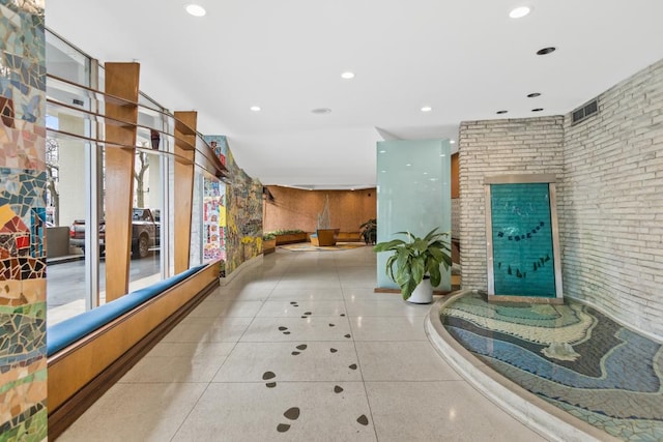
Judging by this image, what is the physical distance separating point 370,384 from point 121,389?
2076 millimetres

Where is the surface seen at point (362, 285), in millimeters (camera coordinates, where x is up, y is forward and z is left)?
(-1339, 6426, -637)

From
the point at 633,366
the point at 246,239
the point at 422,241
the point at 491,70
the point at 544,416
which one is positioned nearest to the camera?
the point at 544,416

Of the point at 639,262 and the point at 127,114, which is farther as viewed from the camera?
the point at 639,262

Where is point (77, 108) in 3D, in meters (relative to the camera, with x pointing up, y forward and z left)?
(0.90, 2.46, 2.03)

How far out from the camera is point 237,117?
518cm

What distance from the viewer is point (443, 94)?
426 centimetres

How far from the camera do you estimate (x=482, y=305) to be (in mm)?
4738

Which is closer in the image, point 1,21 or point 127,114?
point 1,21

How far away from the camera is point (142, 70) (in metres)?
3.55

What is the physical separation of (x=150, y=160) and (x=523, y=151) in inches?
248

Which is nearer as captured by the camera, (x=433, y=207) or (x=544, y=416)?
(x=544, y=416)

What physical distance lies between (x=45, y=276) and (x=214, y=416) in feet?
4.65

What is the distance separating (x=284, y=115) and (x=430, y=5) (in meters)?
3.08

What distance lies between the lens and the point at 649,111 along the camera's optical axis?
359 cm

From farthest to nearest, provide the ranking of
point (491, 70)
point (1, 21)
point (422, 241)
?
point (422, 241)
point (491, 70)
point (1, 21)

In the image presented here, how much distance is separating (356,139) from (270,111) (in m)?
2.21

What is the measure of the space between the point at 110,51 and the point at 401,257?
445 cm

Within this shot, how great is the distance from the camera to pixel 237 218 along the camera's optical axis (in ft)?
25.0

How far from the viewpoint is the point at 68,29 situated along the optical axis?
9.06ft

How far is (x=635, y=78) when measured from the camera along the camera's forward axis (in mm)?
3734

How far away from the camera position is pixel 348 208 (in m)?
18.1

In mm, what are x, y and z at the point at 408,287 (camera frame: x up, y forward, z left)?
(-1040, 4836, -1211)
